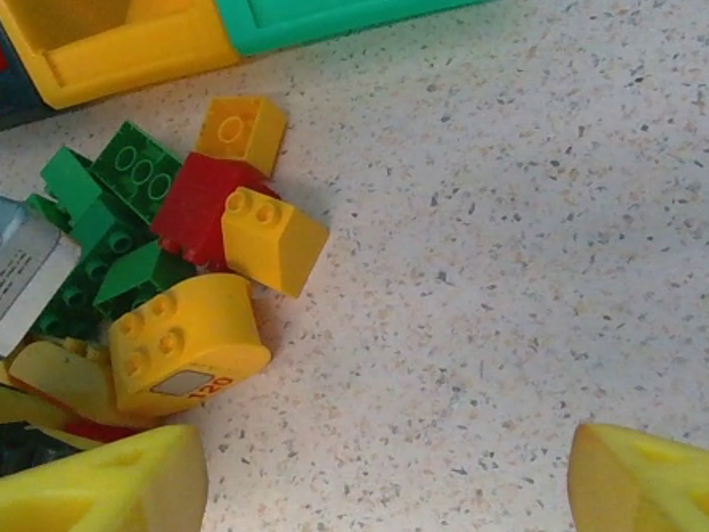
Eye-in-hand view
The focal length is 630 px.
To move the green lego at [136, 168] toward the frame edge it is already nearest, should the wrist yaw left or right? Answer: Right
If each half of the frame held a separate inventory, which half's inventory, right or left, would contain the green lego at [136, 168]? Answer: Left
